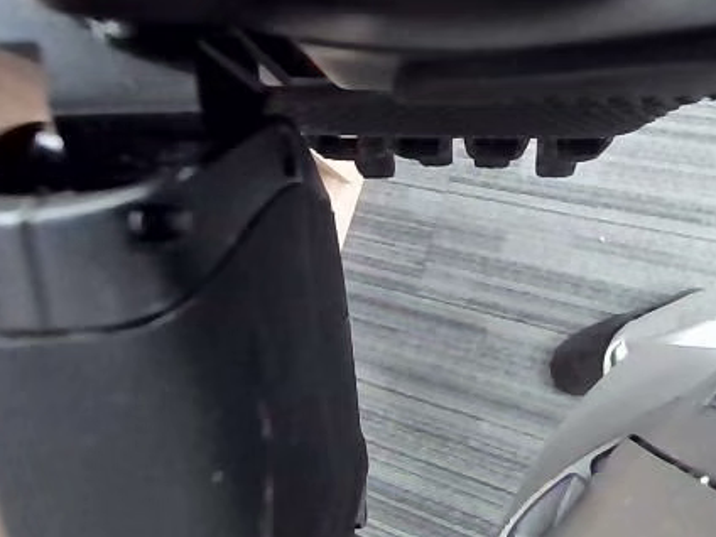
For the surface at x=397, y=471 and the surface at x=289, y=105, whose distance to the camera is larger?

The surface at x=397, y=471 is deeper.

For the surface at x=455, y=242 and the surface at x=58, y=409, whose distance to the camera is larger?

The surface at x=455, y=242 is deeper.

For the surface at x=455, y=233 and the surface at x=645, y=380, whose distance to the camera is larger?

The surface at x=455, y=233 is deeper.

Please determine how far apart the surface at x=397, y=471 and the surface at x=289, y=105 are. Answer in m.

I'd say 0.611 metres.

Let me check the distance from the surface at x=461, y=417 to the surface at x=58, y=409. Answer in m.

Best guess: 0.595 metres.

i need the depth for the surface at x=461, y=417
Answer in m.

Roughly 0.599 metres.

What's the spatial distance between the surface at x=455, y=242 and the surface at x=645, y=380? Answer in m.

0.543 metres or so.

